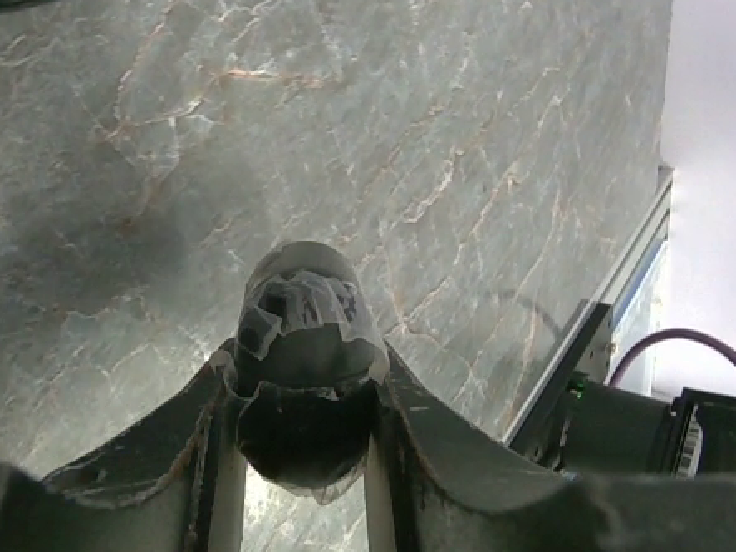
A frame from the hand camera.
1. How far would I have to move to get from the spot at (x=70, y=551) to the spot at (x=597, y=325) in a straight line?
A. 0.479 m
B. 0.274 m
A. 0.479 m
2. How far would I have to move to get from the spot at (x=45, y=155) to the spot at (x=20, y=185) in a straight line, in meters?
0.008 m
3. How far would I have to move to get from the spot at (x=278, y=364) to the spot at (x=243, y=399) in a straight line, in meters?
0.008 m
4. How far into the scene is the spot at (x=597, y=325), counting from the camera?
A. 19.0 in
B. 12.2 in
A. 19.0 in
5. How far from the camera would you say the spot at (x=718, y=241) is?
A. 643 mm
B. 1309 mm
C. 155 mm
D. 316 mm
A. 643 mm
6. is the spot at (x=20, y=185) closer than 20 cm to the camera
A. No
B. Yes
B. Yes
